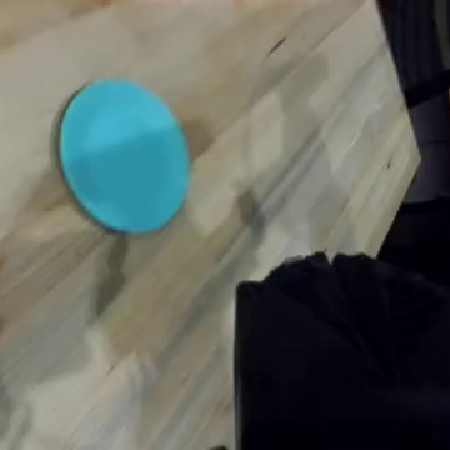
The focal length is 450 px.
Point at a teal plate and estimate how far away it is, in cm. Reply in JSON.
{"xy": [124, 160], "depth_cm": 33.4}
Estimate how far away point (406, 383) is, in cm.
12.7
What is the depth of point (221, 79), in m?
0.43
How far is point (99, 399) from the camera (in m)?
0.31
